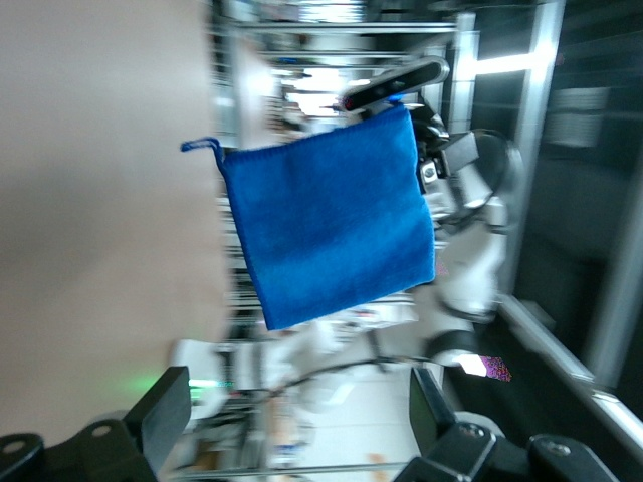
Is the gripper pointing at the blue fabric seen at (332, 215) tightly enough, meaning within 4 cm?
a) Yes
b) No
b)
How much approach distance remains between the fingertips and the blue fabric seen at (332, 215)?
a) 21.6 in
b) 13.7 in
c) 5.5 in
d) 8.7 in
c)
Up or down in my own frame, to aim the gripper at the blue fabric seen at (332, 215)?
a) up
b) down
a)
